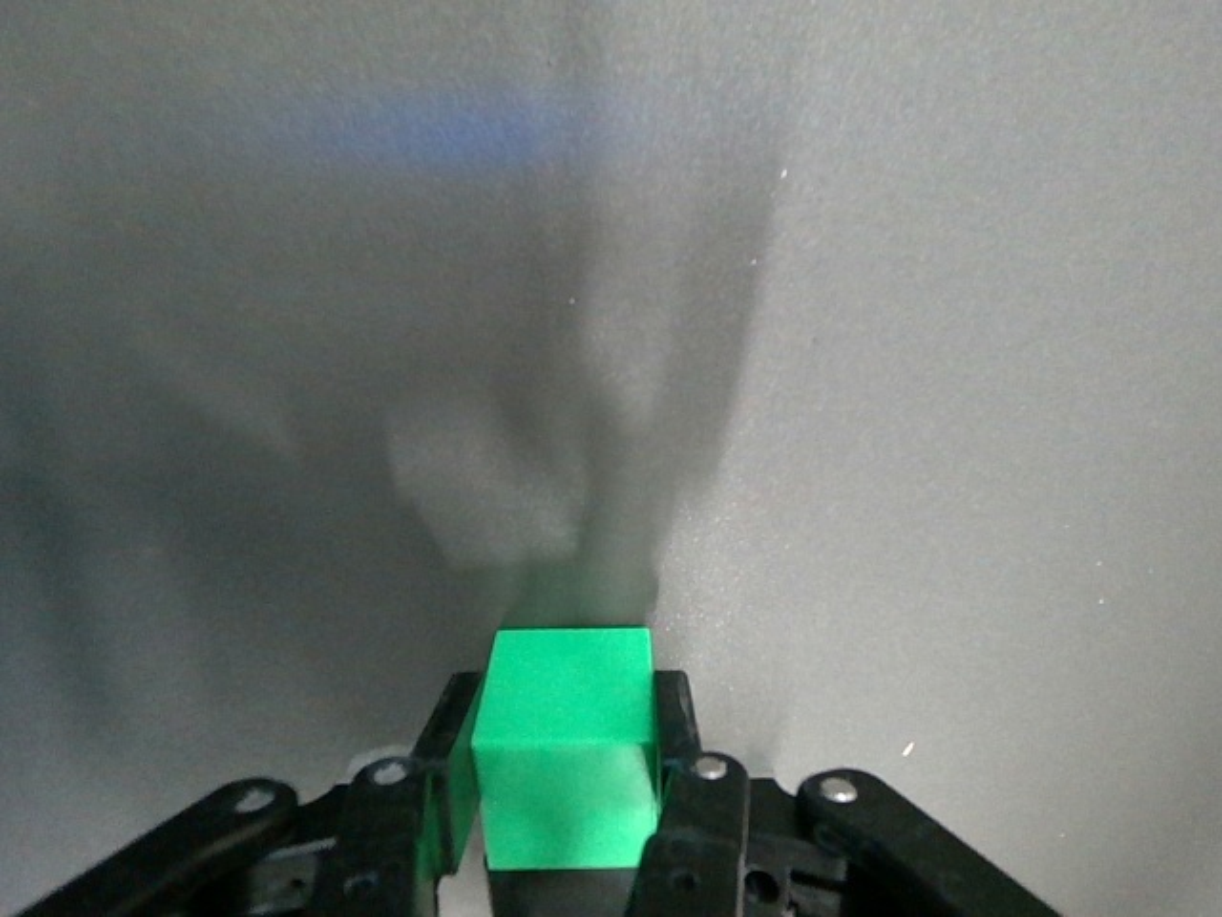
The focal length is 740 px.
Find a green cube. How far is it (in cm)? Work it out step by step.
Pixel: (562, 744)
Opposite edges: (560, 628), (567, 867)
Span in pixels = sqrt((567 - 560)**2 + (867 - 628)**2) = 239 px
Actual span ~ 4.7 cm
Distance from the camera = focal length * actual span / span in pixels = 740 * 4.7 / 239 = 14.6 cm
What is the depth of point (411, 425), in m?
0.143
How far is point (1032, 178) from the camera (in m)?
0.133
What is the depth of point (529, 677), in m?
0.151
